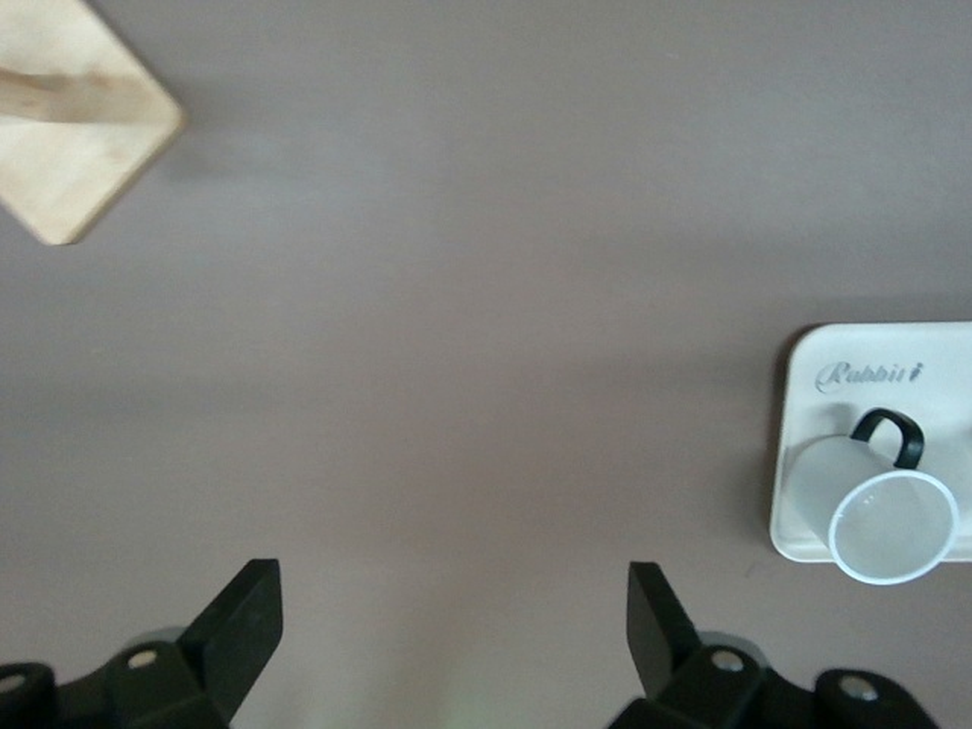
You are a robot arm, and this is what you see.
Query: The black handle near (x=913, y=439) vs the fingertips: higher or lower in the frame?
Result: higher
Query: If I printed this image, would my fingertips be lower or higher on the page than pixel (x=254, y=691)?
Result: higher
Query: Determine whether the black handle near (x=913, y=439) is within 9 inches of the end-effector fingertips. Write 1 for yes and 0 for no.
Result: 0
